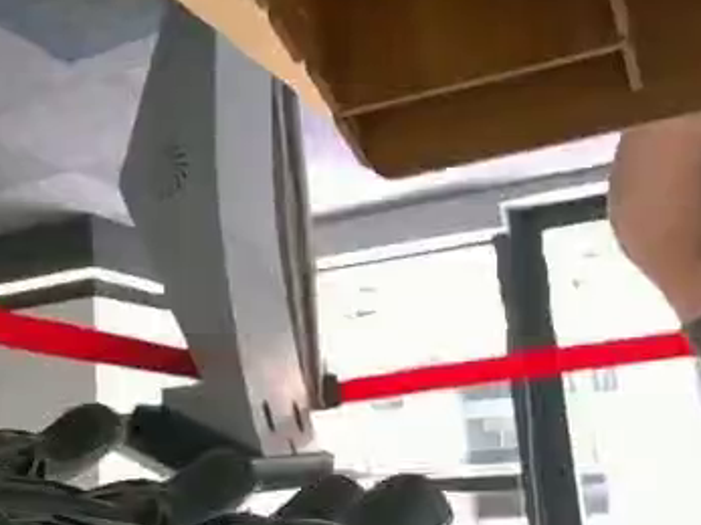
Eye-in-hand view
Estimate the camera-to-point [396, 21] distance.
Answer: About 31.4 centimetres.
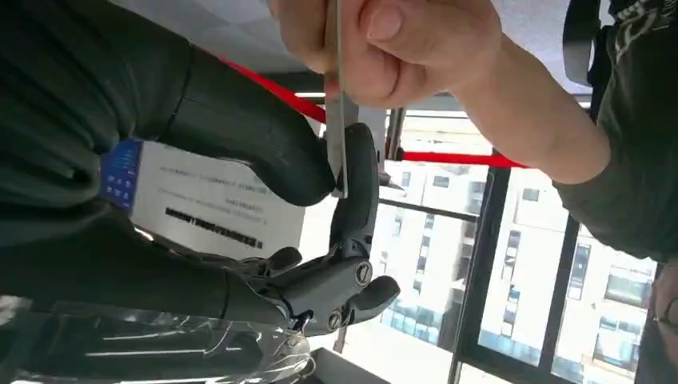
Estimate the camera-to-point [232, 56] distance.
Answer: About 328.9 centimetres.
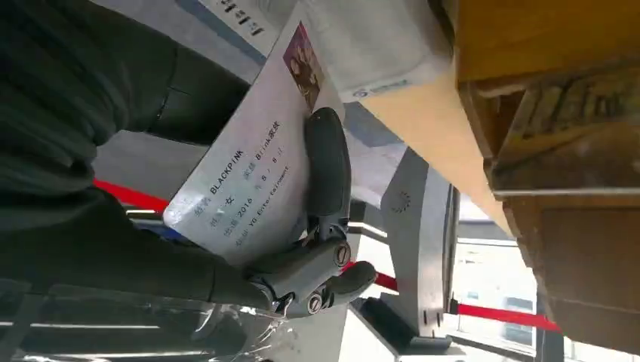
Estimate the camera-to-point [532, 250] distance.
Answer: About 15.8 centimetres.
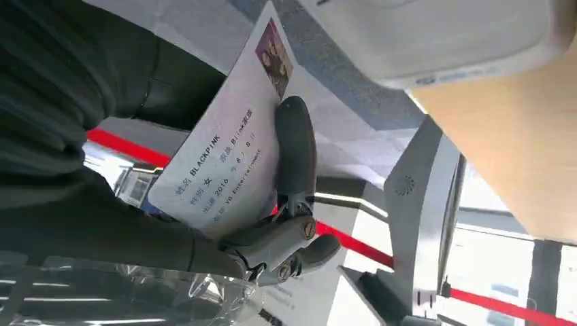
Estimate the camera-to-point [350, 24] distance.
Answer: About 12.5 centimetres.
